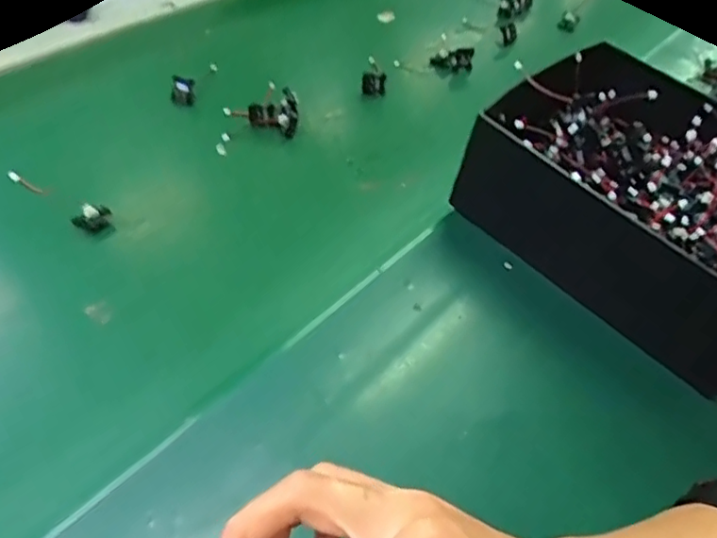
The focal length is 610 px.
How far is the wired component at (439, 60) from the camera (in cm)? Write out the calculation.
Edge pixels: (394, 66), (473, 58)
Actual size ~ 8.6 cm
Size in pixels = sqrt((473 - 394)**2 + (66 - 58)**2) = 79 px
Depth = focal length * actual size / size in pixels = 610 * 8.6 / 79 = 66.4 cm
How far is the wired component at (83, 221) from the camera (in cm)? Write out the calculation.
Edge pixels: (6, 175), (112, 216)
Actual size ~ 8.3 cm
Size in pixels = sqrt((112 - 6)**2 + (216 - 175)**2) = 114 px
Depth = focal length * actual size / size in pixels = 610 * 8.3 / 114 = 44.4 cm
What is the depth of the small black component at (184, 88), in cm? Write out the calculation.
Edge pixels: (181, 76), (181, 105)
Actual size ~ 2.6 cm
Size in pixels = 105 - 76 = 29 px
Depth = focal length * actual size / size in pixels = 610 * 2.6 / 29 = 54.7 cm
